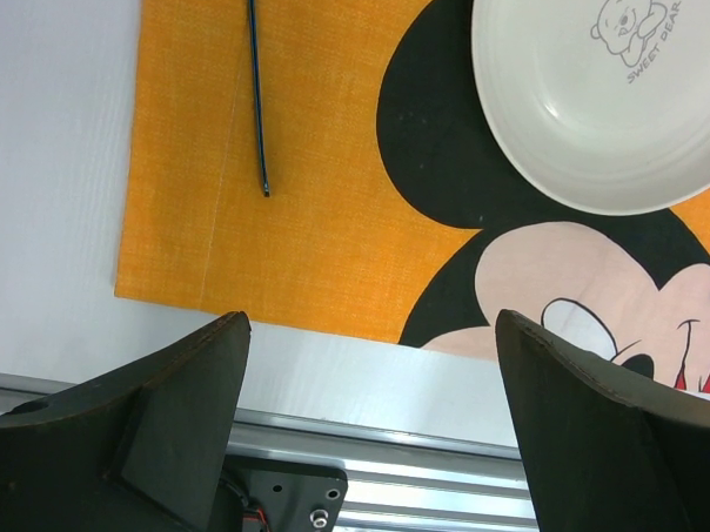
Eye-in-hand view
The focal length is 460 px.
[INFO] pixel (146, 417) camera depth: 8.4 cm
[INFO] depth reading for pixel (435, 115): 24.6 cm
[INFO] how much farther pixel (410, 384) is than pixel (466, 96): 6.9 cm
